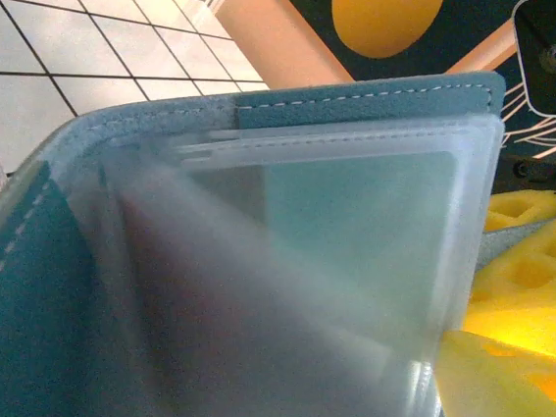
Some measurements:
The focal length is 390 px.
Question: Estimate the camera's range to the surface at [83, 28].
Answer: approximately 16.9 in

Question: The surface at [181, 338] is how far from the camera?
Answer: approximately 3.6 in

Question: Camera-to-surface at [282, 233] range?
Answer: approximately 3.2 in

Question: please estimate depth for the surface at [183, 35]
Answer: approximately 22.8 in

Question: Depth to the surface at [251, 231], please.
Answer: approximately 3.2 in

